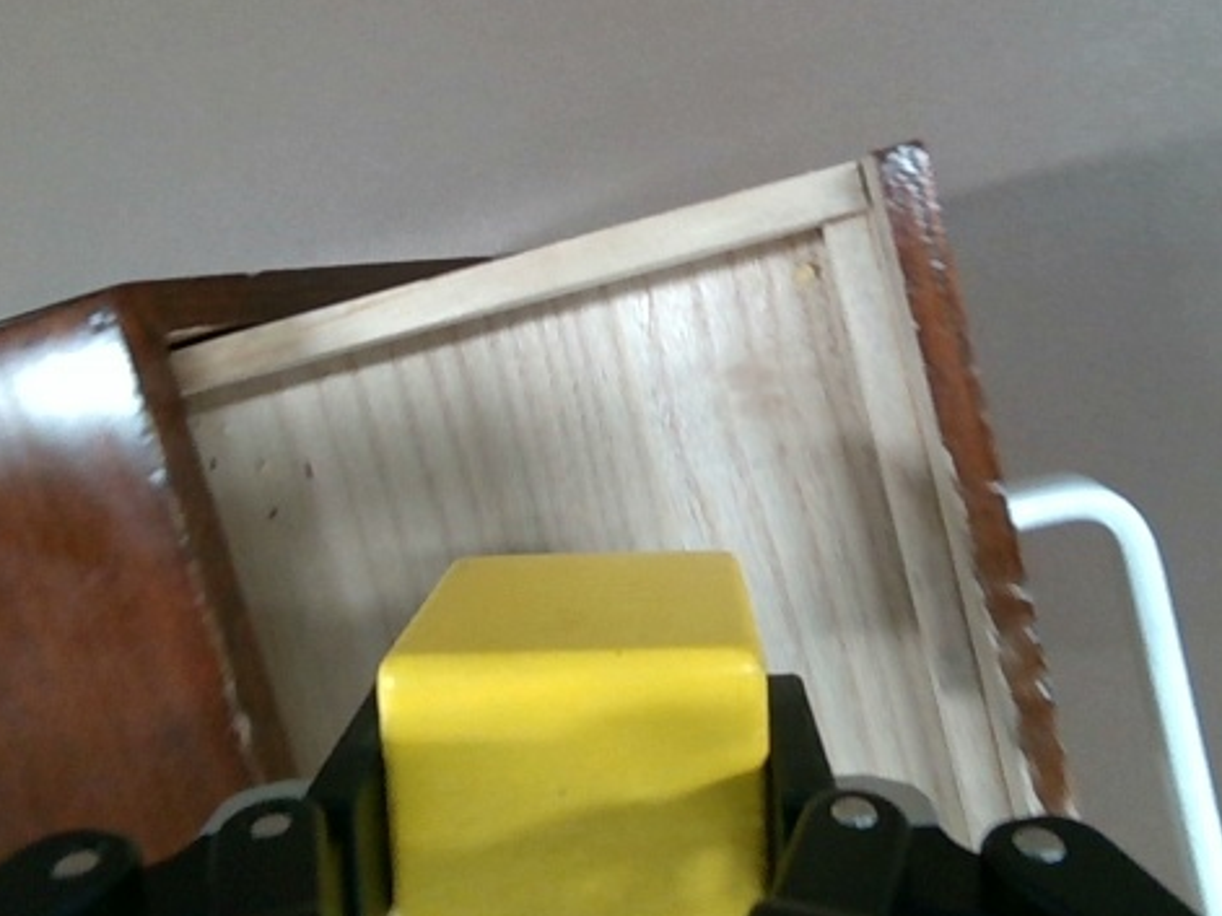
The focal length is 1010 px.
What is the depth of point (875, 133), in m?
0.356
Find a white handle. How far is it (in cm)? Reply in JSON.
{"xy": [1067, 496], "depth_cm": 21.9}
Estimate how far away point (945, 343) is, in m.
0.187
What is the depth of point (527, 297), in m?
0.211
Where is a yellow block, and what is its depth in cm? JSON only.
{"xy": [572, 701], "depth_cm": 13.2}
